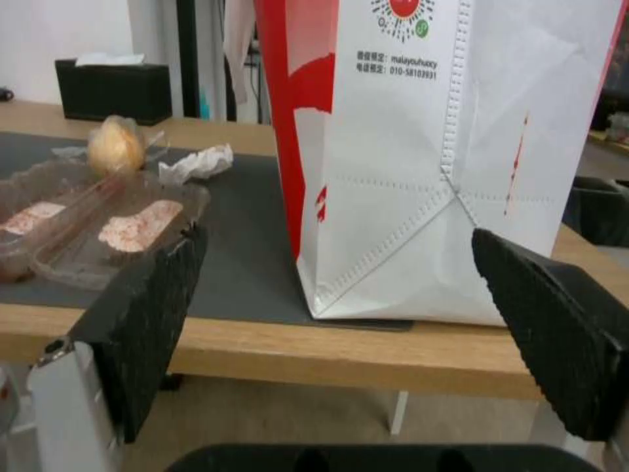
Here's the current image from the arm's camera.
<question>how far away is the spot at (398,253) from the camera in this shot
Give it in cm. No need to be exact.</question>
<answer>That's 26 centimetres.</answer>
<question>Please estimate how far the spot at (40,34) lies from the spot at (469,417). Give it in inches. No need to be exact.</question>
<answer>Roughly 62 inches.</answer>
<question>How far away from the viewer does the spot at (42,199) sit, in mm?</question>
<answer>Roughly 395 millimetres from the viewpoint.</answer>
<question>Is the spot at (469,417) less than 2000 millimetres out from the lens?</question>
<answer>Yep</answer>
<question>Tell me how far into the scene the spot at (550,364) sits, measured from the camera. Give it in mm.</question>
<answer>I'd estimate 82 millimetres.</answer>
